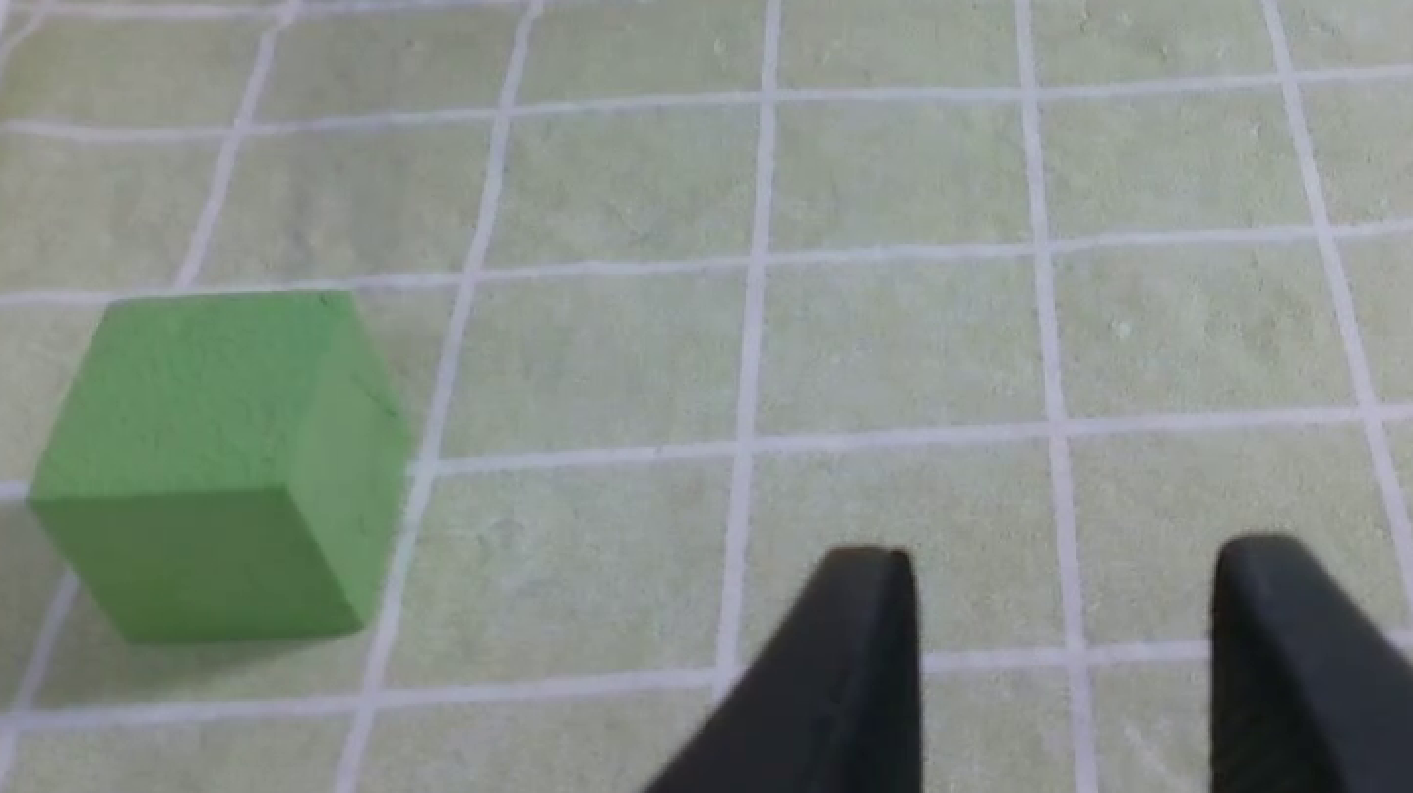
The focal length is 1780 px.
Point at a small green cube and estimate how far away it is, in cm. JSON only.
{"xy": [221, 463], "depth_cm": 22.9}
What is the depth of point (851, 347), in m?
0.287
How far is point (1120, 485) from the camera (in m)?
0.265
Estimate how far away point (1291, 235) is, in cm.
30.3
